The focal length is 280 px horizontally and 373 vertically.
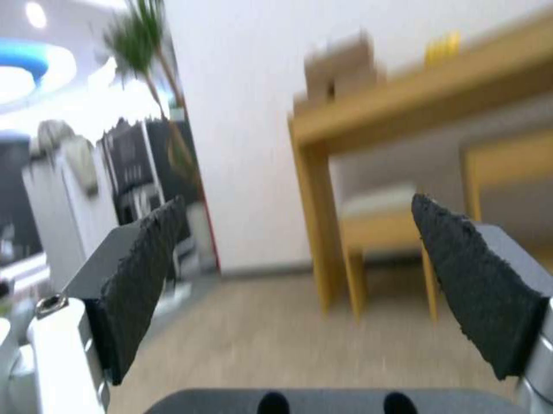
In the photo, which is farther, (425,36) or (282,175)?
(282,175)

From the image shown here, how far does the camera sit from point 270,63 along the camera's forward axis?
179.3cm

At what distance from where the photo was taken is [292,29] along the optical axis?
1.695 meters

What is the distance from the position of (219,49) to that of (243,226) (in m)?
0.963

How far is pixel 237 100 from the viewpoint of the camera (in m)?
1.942

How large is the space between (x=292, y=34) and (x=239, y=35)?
382 millimetres

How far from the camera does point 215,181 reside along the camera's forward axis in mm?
2152

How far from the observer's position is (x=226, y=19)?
1867 millimetres

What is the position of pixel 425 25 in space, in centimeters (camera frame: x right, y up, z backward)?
(75.0, 69.7, -140.5)

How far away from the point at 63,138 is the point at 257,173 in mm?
1235

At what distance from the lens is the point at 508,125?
1.282 m

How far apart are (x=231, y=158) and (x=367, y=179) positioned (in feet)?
3.136

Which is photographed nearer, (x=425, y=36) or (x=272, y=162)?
(x=425, y=36)

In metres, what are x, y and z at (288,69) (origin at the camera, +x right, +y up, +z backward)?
(0.074, 0.654, -1.751)

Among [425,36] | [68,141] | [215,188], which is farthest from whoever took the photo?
[215,188]

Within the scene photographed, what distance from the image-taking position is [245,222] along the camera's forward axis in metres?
2.114

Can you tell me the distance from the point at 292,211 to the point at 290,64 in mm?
715

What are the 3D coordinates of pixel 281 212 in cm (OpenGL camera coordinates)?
(3.1, -1.7, -196.2)

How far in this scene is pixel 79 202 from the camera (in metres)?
1.808

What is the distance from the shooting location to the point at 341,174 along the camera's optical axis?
174.1cm

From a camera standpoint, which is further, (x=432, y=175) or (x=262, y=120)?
(x=262, y=120)

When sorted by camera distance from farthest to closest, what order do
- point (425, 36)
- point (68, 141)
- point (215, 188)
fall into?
point (215, 188) → point (68, 141) → point (425, 36)

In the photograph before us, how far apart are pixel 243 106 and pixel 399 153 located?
102.5cm
